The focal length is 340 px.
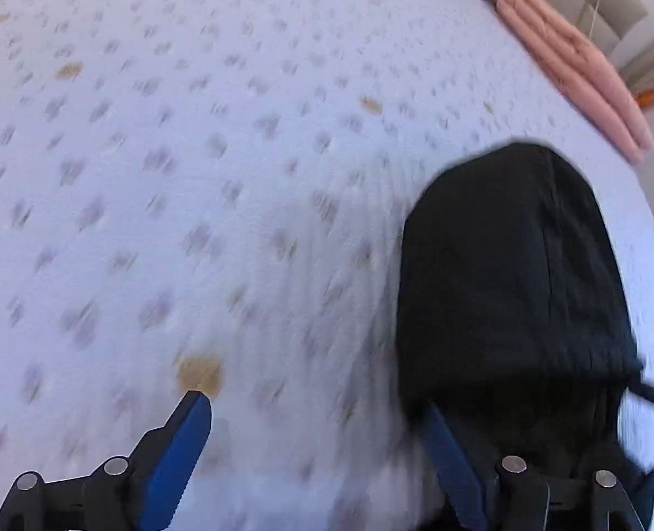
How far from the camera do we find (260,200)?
0.19m

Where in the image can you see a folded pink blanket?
(574, 59)

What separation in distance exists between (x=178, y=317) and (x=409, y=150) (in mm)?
210

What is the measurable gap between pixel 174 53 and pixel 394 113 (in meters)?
0.19

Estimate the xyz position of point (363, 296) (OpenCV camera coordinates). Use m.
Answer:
(0.020, 0.017, 0.191)

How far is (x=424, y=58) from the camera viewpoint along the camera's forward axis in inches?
13.99

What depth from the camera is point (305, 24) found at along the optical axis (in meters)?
0.29

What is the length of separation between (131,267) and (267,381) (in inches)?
3.42

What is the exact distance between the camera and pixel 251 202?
18.6 cm

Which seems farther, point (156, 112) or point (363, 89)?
point (363, 89)

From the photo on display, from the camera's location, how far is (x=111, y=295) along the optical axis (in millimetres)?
139

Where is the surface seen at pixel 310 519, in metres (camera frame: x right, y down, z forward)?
(-0.008, 0.122, 0.133)

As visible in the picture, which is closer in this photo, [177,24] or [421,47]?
[177,24]

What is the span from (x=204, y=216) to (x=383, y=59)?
26.9 centimetres

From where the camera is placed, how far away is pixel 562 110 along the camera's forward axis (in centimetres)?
58.9

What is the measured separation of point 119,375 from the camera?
127 millimetres

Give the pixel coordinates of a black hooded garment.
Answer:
(508, 281)

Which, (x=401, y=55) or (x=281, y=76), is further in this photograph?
(x=401, y=55)

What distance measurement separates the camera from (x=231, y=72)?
22.3 centimetres
